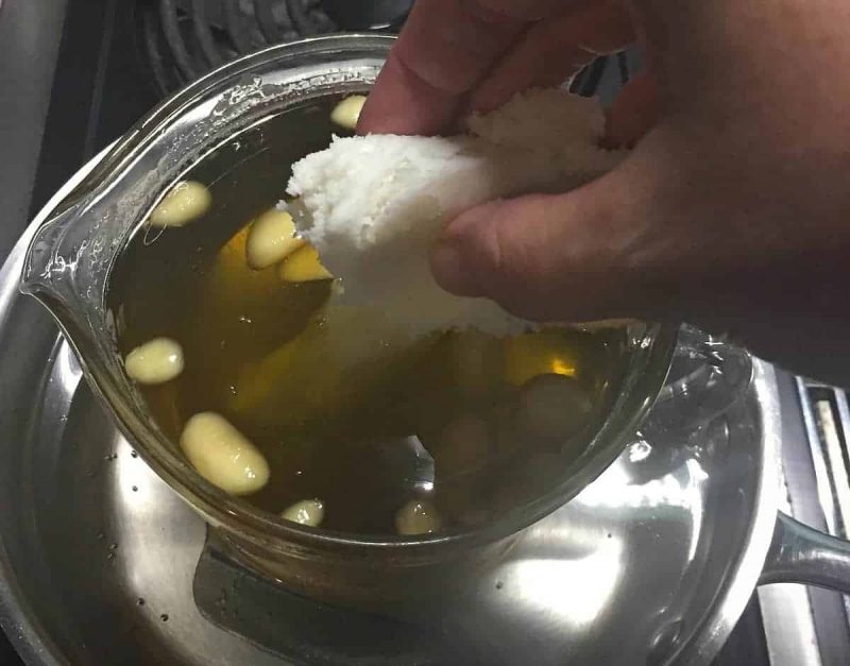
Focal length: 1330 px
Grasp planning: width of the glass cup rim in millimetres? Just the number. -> 132
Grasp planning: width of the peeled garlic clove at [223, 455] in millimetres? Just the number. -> 14
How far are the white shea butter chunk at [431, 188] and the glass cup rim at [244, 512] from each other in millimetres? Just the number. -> 81
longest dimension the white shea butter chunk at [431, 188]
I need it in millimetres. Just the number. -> 69
